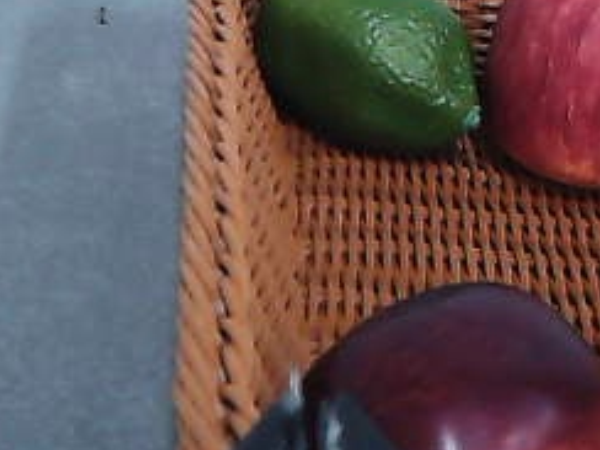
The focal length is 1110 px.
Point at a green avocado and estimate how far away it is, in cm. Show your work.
Pixel: (365, 55)
Opposite edges: (263, 1), (479, 119)
Size in the image = √((479 - 263)² + (119 - 1)²) = 246 px
Actual size ≈ 8.1 cm
Depth = focal length · actual size / size in the image = 1110 · 8.1 / 246 = 36.5 cm
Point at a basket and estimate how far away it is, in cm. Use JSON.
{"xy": [308, 232], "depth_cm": 33.6}
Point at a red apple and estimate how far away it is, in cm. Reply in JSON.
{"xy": [598, 60], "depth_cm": 33.7}
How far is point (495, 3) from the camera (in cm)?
41.7
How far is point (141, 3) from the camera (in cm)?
47.5
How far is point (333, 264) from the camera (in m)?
0.325
